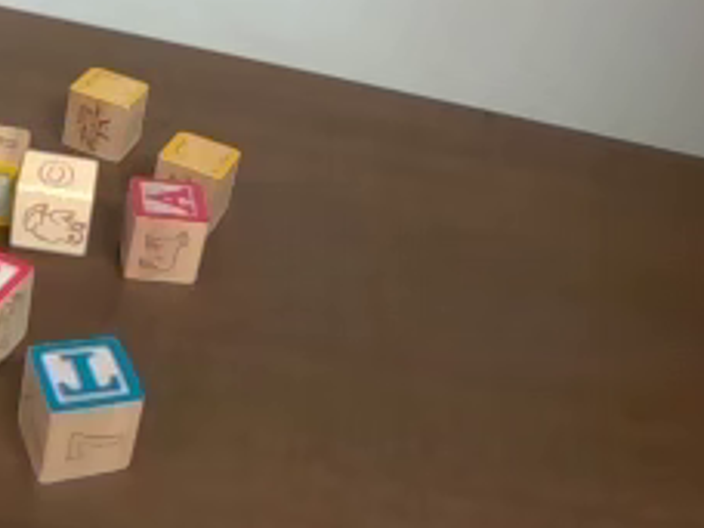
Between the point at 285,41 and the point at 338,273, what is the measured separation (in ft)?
0.708

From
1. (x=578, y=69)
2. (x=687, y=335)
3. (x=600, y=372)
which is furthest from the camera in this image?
(x=578, y=69)

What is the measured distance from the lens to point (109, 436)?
30.8cm

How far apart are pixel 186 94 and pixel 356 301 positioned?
0.606ft

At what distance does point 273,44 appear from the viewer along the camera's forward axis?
0.611 metres

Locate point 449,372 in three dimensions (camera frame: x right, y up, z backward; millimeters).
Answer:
(38, -42, -414)

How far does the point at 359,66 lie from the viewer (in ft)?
2.047

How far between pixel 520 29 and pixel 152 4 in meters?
0.226

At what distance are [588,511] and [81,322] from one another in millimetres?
195

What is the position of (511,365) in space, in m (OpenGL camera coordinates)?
(0.065, -0.041, -0.430)

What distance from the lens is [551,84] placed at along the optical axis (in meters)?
0.643

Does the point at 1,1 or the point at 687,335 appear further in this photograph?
the point at 1,1

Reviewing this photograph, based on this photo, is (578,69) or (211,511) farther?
(578,69)

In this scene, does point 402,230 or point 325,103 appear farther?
point 325,103

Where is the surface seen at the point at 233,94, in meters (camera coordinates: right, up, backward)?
(-0.069, 0.098, -0.567)

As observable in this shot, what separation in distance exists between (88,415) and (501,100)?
1.369 feet

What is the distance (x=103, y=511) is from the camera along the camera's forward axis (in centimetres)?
30.7

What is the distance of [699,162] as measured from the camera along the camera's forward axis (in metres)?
0.677

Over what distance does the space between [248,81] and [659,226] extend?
0.248 meters

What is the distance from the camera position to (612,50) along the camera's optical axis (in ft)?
2.077

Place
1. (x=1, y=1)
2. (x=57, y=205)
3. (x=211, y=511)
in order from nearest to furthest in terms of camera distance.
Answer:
1. (x=211, y=511)
2. (x=57, y=205)
3. (x=1, y=1)

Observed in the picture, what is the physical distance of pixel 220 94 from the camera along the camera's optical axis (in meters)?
0.562

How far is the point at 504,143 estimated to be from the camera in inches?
24.23
